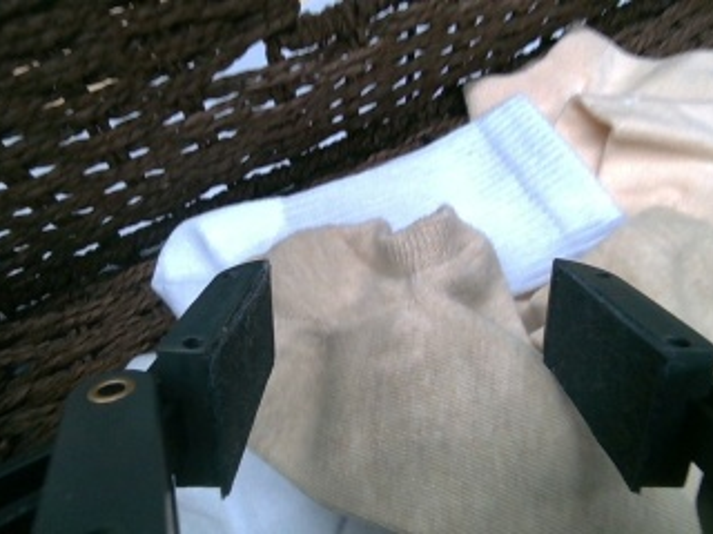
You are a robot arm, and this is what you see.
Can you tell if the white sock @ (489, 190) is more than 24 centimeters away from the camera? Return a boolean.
False

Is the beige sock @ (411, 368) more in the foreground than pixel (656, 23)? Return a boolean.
True

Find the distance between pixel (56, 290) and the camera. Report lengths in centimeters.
Approximately 18.1 centimeters.

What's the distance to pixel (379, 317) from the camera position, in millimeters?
Approximately 115 millimeters.

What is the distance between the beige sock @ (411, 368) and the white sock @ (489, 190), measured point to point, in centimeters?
Approximately 9.0 centimeters.

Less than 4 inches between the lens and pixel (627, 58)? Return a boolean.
False

